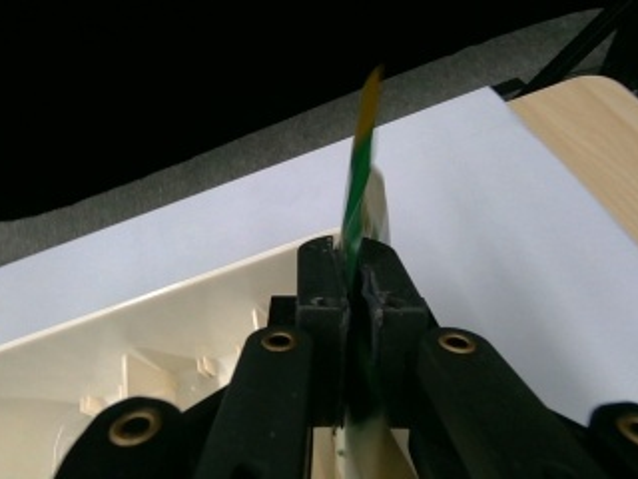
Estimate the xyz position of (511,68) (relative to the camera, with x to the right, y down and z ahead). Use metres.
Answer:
(0.554, -0.493, 1.272)

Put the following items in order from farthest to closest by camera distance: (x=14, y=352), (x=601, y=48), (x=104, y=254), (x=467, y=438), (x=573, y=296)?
1. (x=601, y=48)
2. (x=104, y=254)
3. (x=573, y=296)
4. (x=14, y=352)
5. (x=467, y=438)

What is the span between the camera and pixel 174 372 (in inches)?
9.66

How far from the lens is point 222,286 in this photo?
20.3cm

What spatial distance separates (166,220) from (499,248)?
0.809ft

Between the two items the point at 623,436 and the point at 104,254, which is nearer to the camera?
the point at 623,436

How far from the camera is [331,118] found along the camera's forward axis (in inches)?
50.40

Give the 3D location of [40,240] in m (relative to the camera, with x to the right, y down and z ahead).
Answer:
(-0.855, 0.003, 1.285)

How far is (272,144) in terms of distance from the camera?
1274mm

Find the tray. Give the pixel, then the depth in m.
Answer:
[26,390], 0.227 m

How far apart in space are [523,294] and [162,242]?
25.5 centimetres

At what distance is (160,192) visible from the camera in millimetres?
1264

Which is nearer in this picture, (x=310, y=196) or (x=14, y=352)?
(x=14, y=352)

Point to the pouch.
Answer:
[359, 200]

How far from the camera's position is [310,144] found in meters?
1.249

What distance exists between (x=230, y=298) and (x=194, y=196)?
16.4cm

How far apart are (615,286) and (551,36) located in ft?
4.353

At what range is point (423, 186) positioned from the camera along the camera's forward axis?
321mm

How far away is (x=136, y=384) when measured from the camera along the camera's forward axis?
0.698 feet
